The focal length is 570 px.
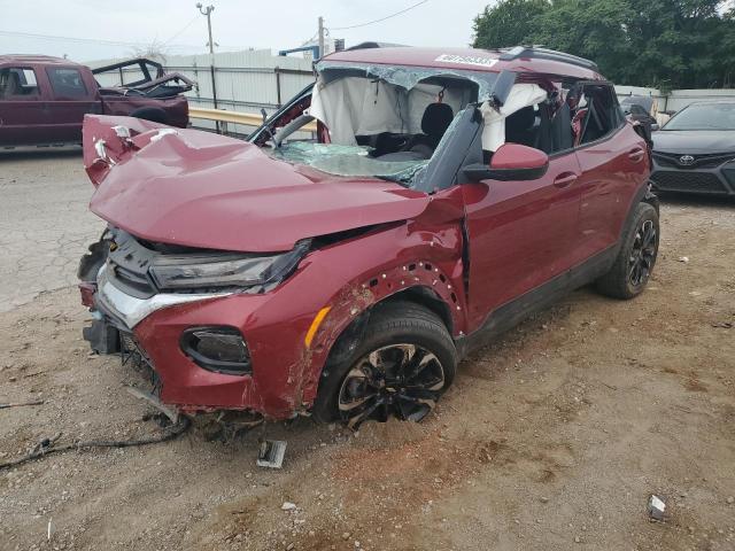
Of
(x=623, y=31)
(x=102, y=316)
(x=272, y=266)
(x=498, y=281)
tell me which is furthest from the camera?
(x=623, y=31)

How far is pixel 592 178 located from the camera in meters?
3.67

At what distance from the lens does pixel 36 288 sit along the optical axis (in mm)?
4598

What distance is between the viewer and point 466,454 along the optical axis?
105 inches

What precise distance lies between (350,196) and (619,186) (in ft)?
8.13

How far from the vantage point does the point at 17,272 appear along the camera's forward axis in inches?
195

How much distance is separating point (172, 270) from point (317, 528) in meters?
1.15

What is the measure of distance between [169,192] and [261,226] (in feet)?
1.58

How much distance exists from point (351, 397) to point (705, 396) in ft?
6.84

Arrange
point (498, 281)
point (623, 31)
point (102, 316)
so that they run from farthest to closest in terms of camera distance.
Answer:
point (623, 31) > point (498, 281) > point (102, 316)

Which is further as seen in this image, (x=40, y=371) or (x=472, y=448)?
(x=40, y=371)

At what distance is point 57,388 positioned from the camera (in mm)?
3170

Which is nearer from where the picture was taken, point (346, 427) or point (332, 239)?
point (332, 239)

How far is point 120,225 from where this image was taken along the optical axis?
7.78 ft

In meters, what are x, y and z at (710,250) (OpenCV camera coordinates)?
(3.63, -0.26, 6.00)

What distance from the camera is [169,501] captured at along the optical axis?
236 cm

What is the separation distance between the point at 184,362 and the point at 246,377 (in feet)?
0.83

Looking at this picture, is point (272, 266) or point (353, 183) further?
point (353, 183)

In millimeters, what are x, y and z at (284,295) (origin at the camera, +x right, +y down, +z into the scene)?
(-313, 76, 2131)

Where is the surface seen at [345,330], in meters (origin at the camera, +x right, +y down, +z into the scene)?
(-0.09, 0.23, 2.40)

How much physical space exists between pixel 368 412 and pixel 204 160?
145 cm

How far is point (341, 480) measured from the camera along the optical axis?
247 cm

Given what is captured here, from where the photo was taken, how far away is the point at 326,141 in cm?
404
